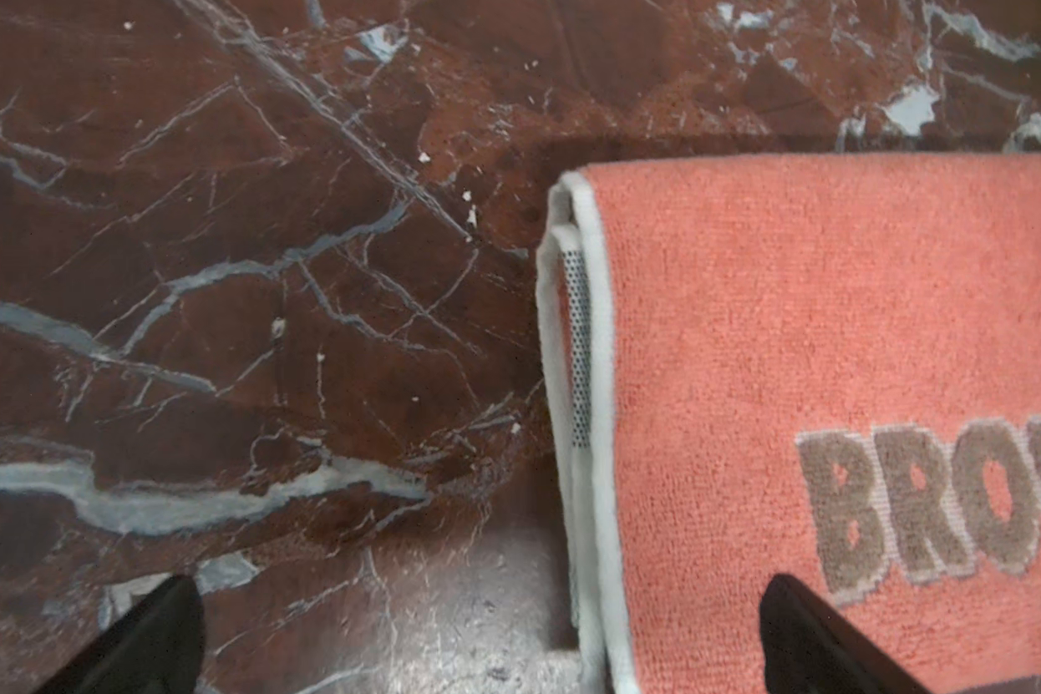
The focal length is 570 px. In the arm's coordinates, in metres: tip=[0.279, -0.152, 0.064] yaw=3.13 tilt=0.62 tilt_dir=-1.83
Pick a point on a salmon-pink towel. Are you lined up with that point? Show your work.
Salmon-pink towel: at (921, 381)
Spot straight below the gripper: (438, 524)
Gap right in the picture ≈ 0.136 m
Gap up in the picture ≈ 0.035 m
Picture right, in the arm's axes = (cos(yaw), sin(yaw)) = (cos(3.13), sin(3.13)) = (-1.000, 0.012)
Picture up, in the arm's axes = (-sin(yaw), cos(yaw)) = (-0.012, -1.000)
Move = gap right × picture right + gap up × picture up = 0.136 × (-1.000, 0.012) + 0.035 × (-0.012, -1.000) = (-0.136, -0.033) m
Target = tip + move = (0.279, -0.152) + (-0.136, -0.033) = (0.143, -0.185) m
Distance to move = √((-0.136)² + (-0.033)²) = 0.140 m
Lined up (within 0.02 m)? 0.140 ≥ 0.02, so no
